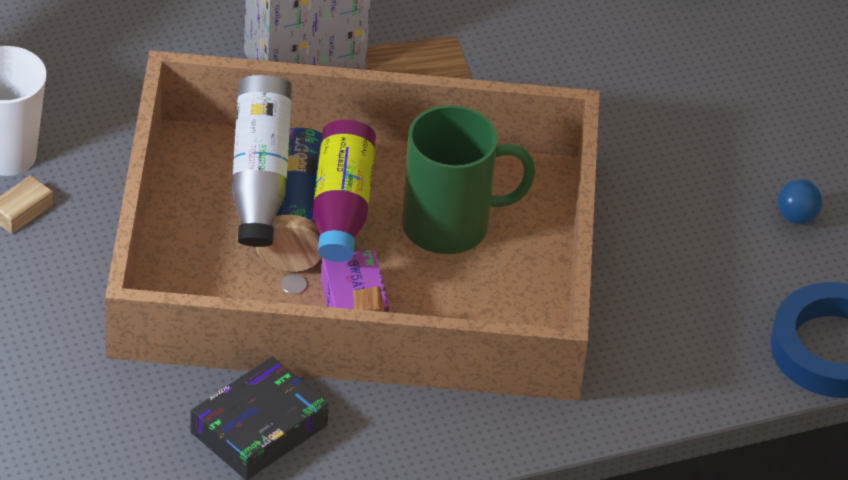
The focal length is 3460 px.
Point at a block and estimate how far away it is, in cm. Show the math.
Position in the image: (24, 203)
Edges: (12, 188), (33, 218)
Apparent size = sqrt((33 - 12)^2 + (218 - 188)^2) = 37 px
Actual size: about 3.2 cm
Depth = focal length * actual size / apparent size = 3460 * 3.2 / 37 = 299.2 cm
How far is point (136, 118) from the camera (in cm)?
311.0
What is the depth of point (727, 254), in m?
3.036
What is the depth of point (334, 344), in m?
2.878
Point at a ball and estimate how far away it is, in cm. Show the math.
Position in the image: (799, 201)
Edges: (777, 201), (822, 201)
Apparent size = 822 - 777 = 45 px
Actual size: about 3.9 cm
Depth = focal length * actual size / apparent size = 3460 * 3.9 / 45 = 299.9 cm
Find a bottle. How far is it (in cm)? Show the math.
Position in the image: (343, 186)
Edges: (334, 261), (350, 120)
Apparent size = sqrt((350 - 334)^2 + (261 - 120)^2) = 142 px
Actual size: about 12.6 cm
Depth = focal length * actual size / apparent size = 3460 * 12.6 / 142 = 307.0 cm
